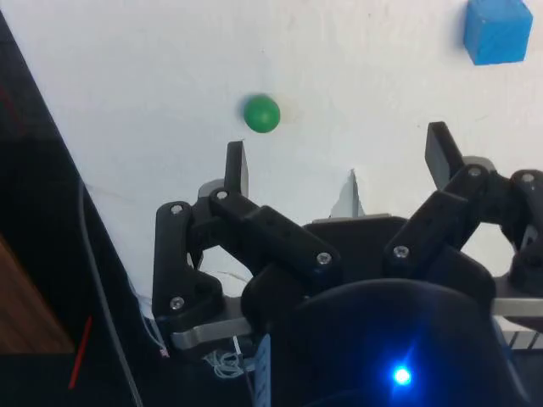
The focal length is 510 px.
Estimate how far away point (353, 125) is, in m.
0.65
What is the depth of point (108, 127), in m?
0.66
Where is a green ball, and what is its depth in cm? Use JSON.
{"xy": [260, 112], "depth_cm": 59.2}
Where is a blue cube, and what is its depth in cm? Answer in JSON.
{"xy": [498, 25], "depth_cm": 49.7}
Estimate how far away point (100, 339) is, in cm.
118.5
